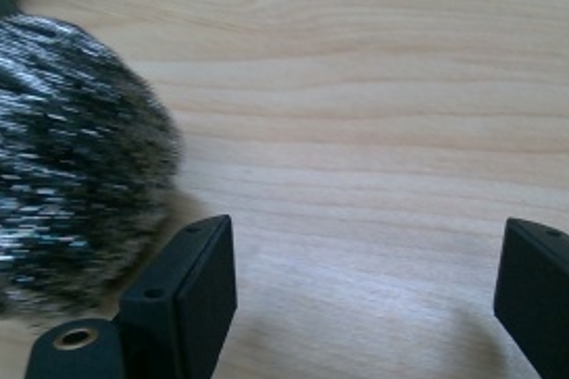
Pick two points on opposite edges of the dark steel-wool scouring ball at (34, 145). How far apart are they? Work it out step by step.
Physical size ≈ 5.9 cm
Endpoints: (34, 17), (34, 313)
Apparent size = 313 − 17 = 296 px
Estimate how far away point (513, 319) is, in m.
0.089
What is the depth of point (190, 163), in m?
0.139
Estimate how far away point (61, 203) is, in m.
0.084
